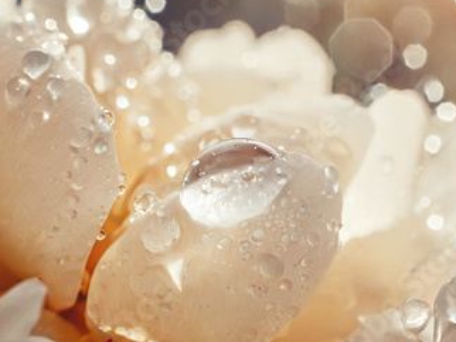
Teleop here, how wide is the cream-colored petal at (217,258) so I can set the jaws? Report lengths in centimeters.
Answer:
1.3 centimeters.
